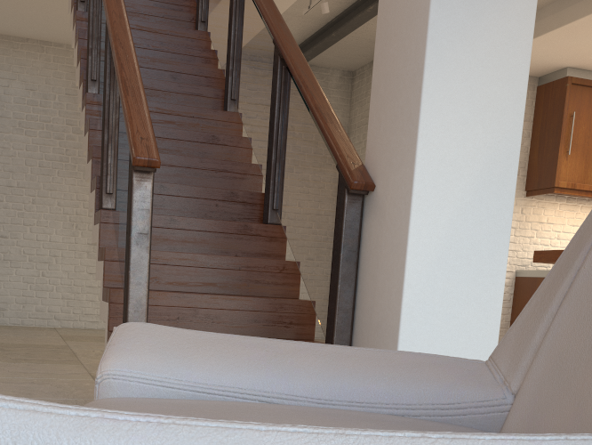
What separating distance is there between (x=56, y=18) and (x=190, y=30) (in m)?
1.97

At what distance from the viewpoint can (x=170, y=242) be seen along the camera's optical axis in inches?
160

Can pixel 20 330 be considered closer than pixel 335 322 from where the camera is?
No

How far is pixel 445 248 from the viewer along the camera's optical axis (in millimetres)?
3074

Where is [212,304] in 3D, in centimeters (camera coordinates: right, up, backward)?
(-39, -37, -361)

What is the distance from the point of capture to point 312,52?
27.3 ft

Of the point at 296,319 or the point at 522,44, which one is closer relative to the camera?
the point at 522,44

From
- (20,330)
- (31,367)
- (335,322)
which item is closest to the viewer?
(335,322)

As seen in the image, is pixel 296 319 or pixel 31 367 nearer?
pixel 296 319

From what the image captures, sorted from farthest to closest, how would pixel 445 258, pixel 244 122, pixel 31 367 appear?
pixel 244 122 > pixel 31 367 > pixel 445 258

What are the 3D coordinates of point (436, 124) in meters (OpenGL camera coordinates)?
(0.52, 0.35, -3.08)

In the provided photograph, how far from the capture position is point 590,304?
41.1 inches

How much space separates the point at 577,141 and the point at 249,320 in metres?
5.41

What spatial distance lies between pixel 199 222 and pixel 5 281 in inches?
182

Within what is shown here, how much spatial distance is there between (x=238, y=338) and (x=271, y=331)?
2394mm

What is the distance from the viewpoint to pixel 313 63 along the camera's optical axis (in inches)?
364

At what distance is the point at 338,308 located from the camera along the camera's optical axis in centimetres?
334

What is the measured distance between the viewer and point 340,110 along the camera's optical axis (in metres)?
9.36

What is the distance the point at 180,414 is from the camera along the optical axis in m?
0.97

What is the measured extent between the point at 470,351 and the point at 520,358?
78.9 inches

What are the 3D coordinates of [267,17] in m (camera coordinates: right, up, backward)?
(-0.17, 1.09, -4.62)

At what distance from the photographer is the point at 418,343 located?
302 cm

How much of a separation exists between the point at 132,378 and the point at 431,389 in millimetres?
463
